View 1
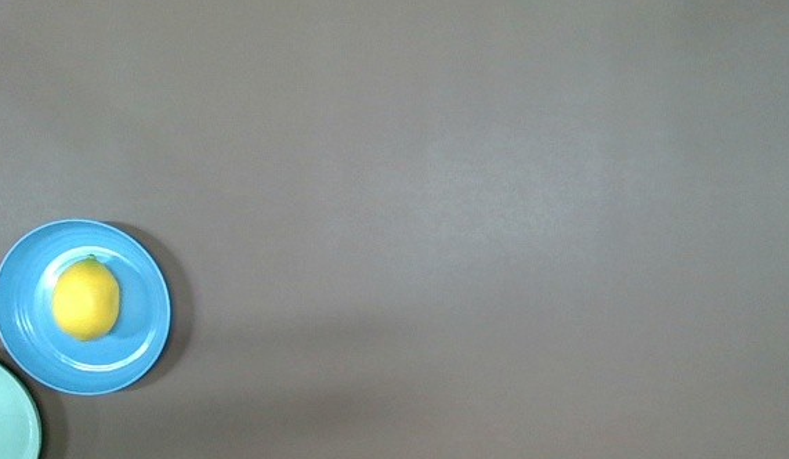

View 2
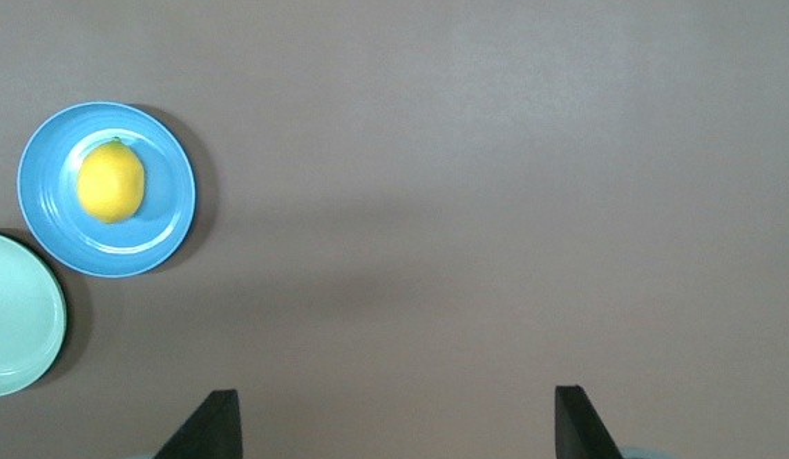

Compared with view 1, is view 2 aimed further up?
no
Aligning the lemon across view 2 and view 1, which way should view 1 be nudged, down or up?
up
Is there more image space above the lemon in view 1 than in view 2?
yes
